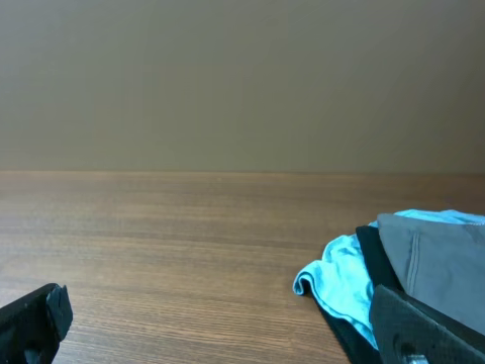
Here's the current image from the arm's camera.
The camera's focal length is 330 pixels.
Along where the gripper points, the separation between its tips and the shorts at pixel (476, 264) is 193 mm.
The side of the gripper that the pale blue cloth at pixel (338, 278) is on is the right.
The sideways correction needed to align the end effector with the shorts at pixel (476, 264) is 257 mm to the right.
The gripper's remaining advance to be level with the pale blue cloth at pixel (338, 278) is 188 mm.
